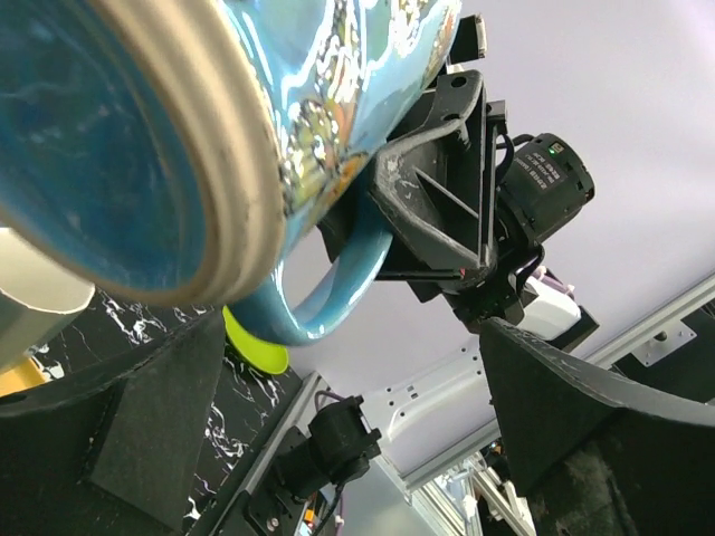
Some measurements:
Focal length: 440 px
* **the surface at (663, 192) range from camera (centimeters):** 74.2
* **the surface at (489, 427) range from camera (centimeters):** 85.2
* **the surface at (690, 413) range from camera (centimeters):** 7.2
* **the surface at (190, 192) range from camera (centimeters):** 6.1
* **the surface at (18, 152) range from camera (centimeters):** 6.6
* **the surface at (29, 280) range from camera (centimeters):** 30.9
